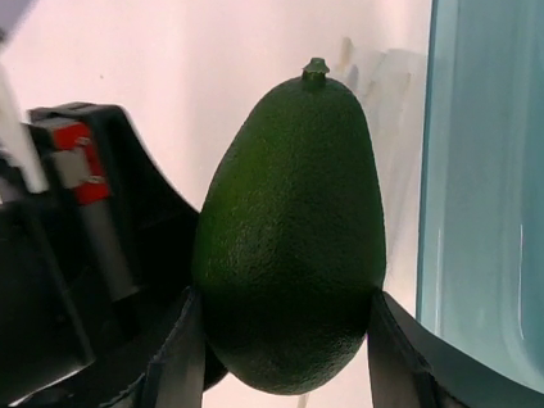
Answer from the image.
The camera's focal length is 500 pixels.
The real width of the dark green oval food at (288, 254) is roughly 50 millimeters.
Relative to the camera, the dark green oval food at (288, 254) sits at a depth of 124 millimeters.
